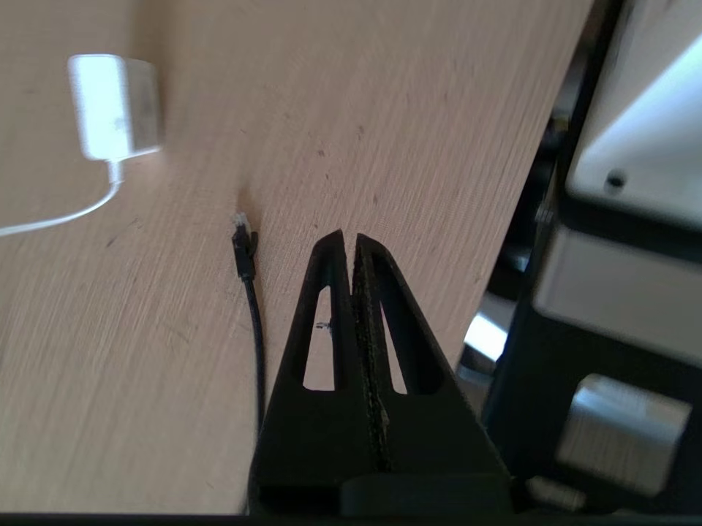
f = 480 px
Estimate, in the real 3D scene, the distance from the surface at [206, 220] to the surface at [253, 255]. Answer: 0.041 metres
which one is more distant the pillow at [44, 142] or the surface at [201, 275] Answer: No pillow in view
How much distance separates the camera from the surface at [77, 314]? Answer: 0.310 metres
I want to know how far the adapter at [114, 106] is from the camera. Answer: 0.263 metres
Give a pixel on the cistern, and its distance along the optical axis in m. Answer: Not in the image
